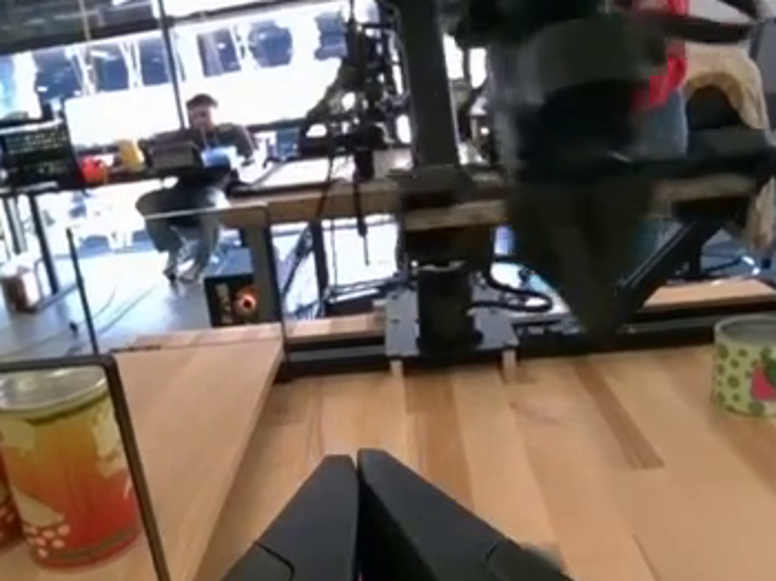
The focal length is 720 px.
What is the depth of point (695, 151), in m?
0.358
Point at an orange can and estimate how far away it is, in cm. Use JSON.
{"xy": [52, 409], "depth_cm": 36.3}
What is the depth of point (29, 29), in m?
3.952
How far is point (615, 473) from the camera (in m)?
0.490
